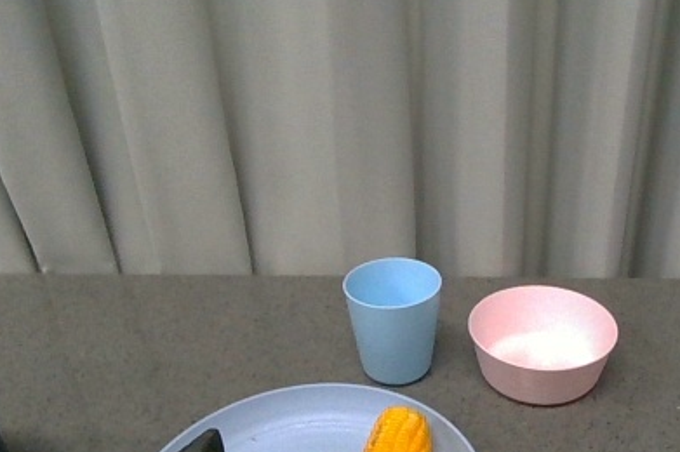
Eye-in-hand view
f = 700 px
(1) From this photo, how wide is the pink bowl @ (546,339)?
Solution: Approximately 11.3 centimeters.
(2) For this image, determine the depth of the light-blue cup @ (392,292).
Solution: It's roughly 58.0 centimeters from the lens.
(3) Could you estimate how far the pink bowl @ (546,339) is from the camera?
Solution: 60.6 centimeters.
(4) Now find how far the light-blue cup @ (392,292) is from the pink bowl @ (546,339).
Solution: About 14.2 centimeters apart.
